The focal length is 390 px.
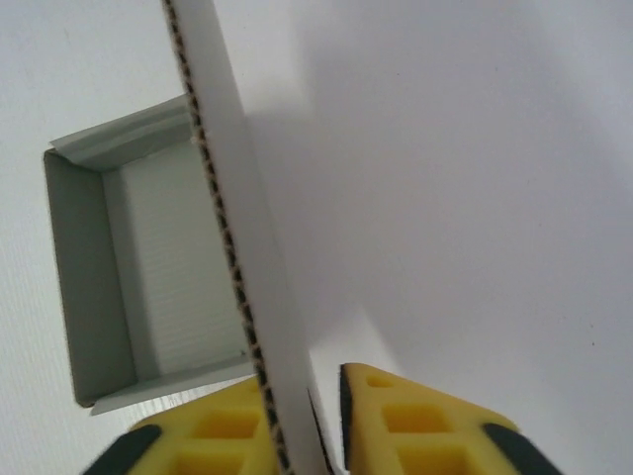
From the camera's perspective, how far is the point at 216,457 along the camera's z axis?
2.30 inches

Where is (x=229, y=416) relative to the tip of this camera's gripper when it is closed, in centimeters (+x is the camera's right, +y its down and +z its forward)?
(-1.7, -0.2, -2.2)

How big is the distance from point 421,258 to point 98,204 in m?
0.196

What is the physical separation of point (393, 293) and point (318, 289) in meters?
0.041

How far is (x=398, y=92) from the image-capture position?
0.230 meters

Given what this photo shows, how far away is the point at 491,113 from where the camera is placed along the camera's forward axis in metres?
0.222

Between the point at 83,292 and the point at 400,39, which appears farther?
the point at 400,39

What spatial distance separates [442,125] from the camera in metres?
0.224

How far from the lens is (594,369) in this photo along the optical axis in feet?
0.642

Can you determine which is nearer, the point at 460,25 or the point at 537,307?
the point at 537,307

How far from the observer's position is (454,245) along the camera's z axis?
21.3 cm

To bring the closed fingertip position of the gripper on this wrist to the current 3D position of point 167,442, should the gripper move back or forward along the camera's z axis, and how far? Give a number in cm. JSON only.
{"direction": "back", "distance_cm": 3.5}

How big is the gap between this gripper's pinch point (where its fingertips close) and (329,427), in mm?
132

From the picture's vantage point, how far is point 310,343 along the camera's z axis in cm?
21.4

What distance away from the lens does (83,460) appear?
0.220 metres

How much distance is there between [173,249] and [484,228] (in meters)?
0.179

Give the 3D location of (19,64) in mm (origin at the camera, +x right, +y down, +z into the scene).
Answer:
(-208, -119, 266)

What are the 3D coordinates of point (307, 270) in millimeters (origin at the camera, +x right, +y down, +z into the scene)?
(-7, 19, 221)

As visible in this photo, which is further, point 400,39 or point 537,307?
point 400,39

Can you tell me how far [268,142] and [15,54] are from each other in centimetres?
19.7

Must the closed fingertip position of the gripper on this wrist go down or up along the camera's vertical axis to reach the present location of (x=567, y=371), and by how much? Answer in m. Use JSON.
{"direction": "down", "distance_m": 0.034}

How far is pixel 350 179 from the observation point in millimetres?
226

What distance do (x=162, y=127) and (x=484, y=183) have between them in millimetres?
187

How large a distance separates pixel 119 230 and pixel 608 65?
0.303m

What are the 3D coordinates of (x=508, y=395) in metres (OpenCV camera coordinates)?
(0.099, 0.082, 0.199)
